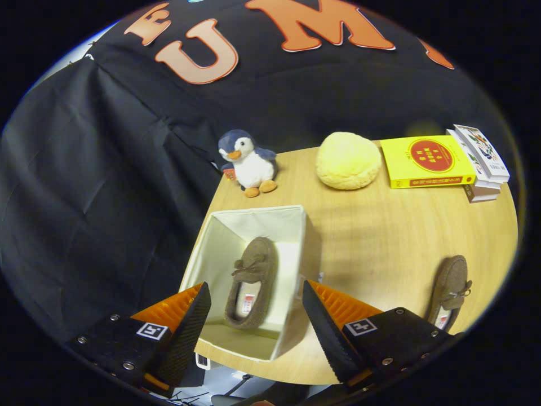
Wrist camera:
Straight-line distance, the spot at pixel <333, 326> to the open storage box at <227, 237>?
Answer:
35.6 cm
How distant is the spot at pixel <231, 315> from the spot at pixel <350, 185>?
Answer:
44.6 cm
distance from camera to the open storage box at <227, 237>?
Answer:
40.4 cm
Need depth of the spot at pixel <231, 315> from the camera.
Answer:
32.9 cm
Give me the direct distance from the spot at pixel <384, 286> to the spot at pixel <137, 299>.
Answer:
92.3 cm
Not the pixel distance, the real one: how far is the spot at pixel <111, 154> from the spot at pixel <243, 78>?
Answer:
69.0 cm
